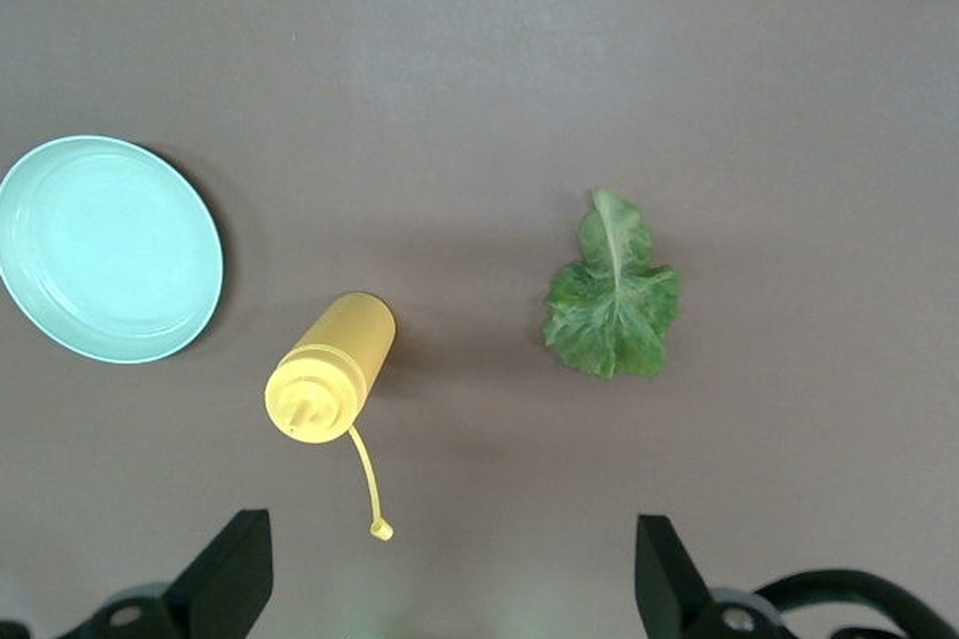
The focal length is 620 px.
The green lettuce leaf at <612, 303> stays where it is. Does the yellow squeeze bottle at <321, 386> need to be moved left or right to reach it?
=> right
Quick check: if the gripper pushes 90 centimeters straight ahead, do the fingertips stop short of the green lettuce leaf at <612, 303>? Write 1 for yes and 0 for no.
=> 0
